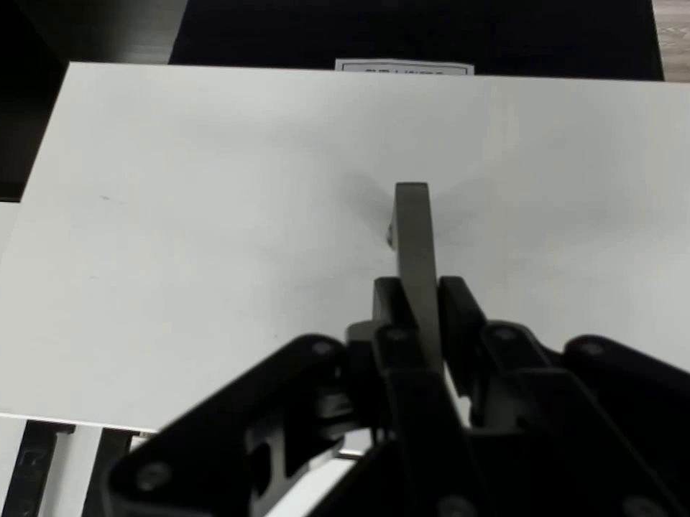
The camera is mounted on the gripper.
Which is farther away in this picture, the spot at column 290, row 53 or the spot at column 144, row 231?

The spot at column 290, row 53.

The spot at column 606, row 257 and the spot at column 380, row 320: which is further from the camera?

The spot at column 606, row 257.

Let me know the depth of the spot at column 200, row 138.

About 237 mm.

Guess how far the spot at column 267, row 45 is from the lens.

About 359 mm.

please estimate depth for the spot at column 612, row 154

About 228 mm.

